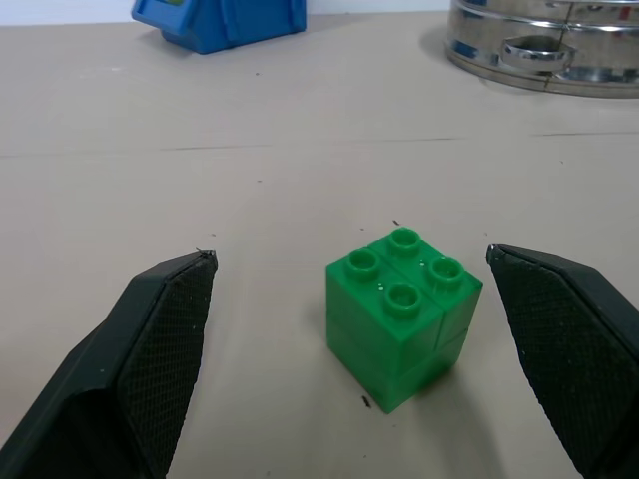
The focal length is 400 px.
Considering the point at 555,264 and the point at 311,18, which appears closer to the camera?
the point at 555,264

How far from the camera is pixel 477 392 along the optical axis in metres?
0.116

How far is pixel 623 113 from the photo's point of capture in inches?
10.77

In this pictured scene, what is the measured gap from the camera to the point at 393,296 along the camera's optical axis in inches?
4.01

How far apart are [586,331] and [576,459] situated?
23 mm

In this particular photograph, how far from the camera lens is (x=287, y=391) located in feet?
0.385

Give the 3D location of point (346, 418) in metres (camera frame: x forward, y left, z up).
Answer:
(0.112, -0.008, -0.051)

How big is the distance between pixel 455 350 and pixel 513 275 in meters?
0.037

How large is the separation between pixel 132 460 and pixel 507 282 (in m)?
0.085

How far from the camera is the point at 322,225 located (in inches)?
7.06

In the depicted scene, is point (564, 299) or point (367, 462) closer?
point (564, 299)

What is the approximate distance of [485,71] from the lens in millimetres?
317

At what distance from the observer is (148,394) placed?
6.3 centimetres

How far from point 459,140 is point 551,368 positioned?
0.196m

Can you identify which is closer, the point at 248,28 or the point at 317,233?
the point at 317,233

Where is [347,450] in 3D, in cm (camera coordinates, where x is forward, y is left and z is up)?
(10.5, -0.8, -5.6)

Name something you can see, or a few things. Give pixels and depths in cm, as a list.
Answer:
- green cube [401, 313]: 9.5 cm

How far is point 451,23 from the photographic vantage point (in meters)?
0.331
